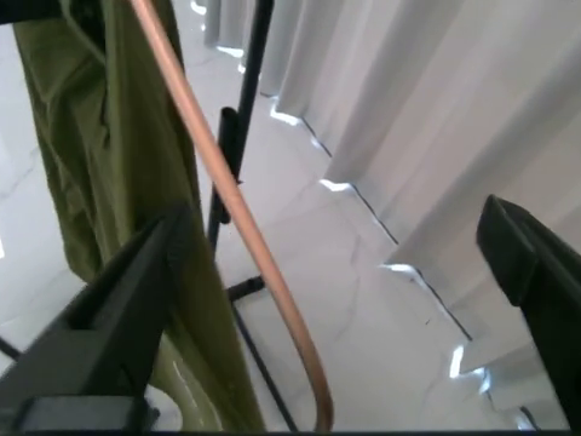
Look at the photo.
Does the point at (x=5, y=89) fall at a range of less than 83 centimetres from the camera?
[a] Yes
[b] No

[b]

distance the point at (x=5, y=89) and the point at (x=223, y=236)
[a] 97 centimetres
[b] 44 centimetres
[c] 214 centimetres

[a]

Estimate the camera's range to the point at (x=472, y=379).
[a] 124 centimetres
[b] 59 centimetres

[a]

is the point at (x=223, y=236) more distant from the lens than the point at (x=442, y=57)
[a] No
[b] Yes

[b]

The point at (x=5, y=211) and the point at (x=507, y=130): which is further from the camera?
[a] the point at (x=507, y=130)
[b] the point at (x=5, y=211)

[b]

How much is the distance from the point at (x=507, y=130) to the point at (x=373, y=263)?
[a] 67 centimetres
[b] 46 centimetres
[c] 99 centimetres

[a]

